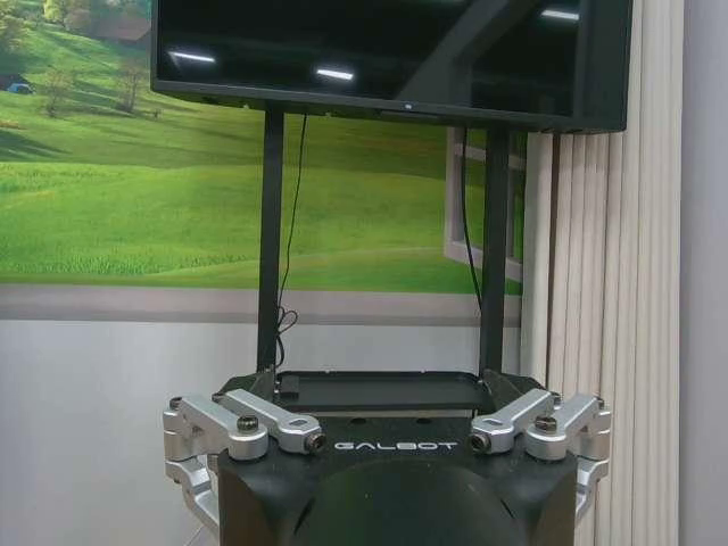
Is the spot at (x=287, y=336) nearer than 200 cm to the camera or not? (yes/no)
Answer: yes
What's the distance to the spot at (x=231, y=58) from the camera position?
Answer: roughly 81.3 cm
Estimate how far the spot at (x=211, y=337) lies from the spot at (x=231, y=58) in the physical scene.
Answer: roughly 61.9 cm
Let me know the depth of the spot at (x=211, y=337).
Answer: roughly 107.2 cm
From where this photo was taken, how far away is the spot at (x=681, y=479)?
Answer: roughly 106.9 cm
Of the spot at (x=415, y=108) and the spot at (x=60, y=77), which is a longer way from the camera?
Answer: the spot at (x=60, y=77)
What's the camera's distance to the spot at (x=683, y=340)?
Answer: roughly 106.8 cm
